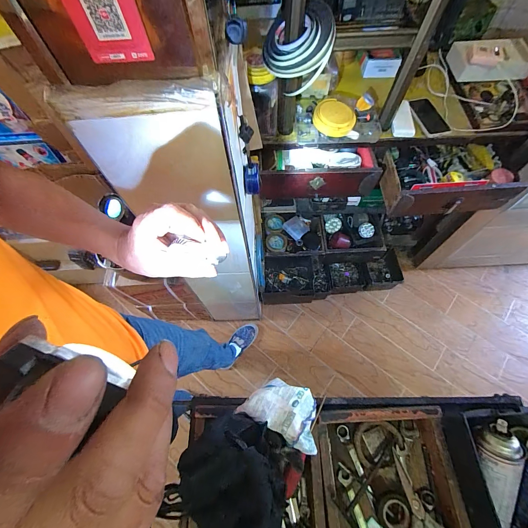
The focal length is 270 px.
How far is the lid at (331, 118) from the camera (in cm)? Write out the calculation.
Endpoints: (312, 118), (356, 118)
Real span ≈ 13.3 cm
Span in the image = 356 - 312 = 44 px
Distance from the camera = focal length * real span / span in the image = 270 * 13.3 / 44 = 81.6 cm
